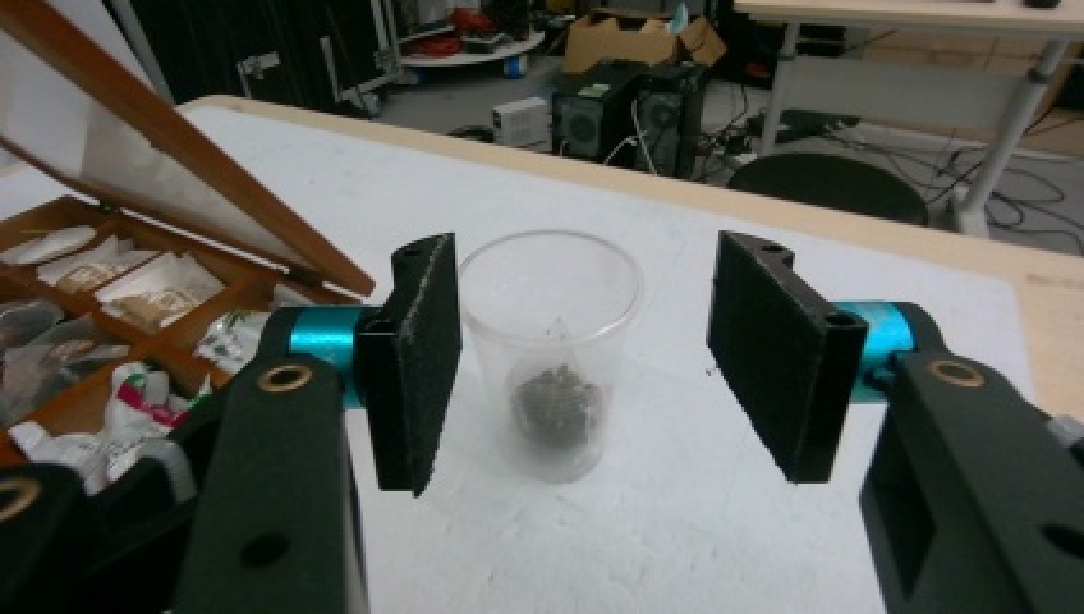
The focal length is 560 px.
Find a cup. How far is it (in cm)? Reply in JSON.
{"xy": [550, 282], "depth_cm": 23.5}
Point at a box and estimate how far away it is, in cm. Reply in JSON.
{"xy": [619, 34], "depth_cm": 238.5}
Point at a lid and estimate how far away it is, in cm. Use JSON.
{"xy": [88, 124], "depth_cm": 20.2}
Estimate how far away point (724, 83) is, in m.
2.67
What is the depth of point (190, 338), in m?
0.25
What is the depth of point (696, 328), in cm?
32.2
